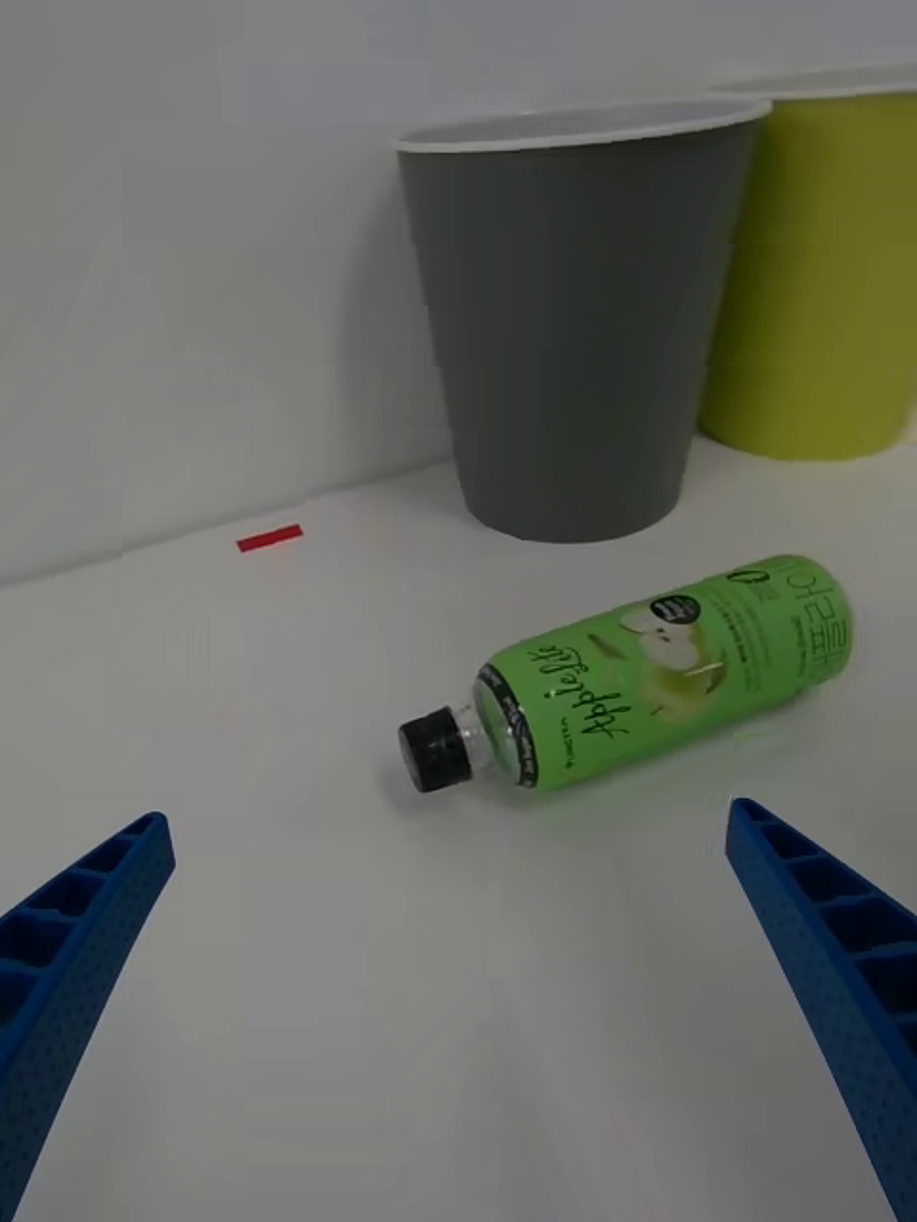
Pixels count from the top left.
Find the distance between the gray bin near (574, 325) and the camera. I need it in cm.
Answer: Approximately 39.4 cm.
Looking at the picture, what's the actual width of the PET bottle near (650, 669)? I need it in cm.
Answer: I'd put it at 6.4 cm.
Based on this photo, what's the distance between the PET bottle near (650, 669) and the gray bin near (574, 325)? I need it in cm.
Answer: I'd say 19.7 cm.
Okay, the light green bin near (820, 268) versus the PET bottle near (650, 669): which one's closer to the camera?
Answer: The PET bottle is closer to the camera.
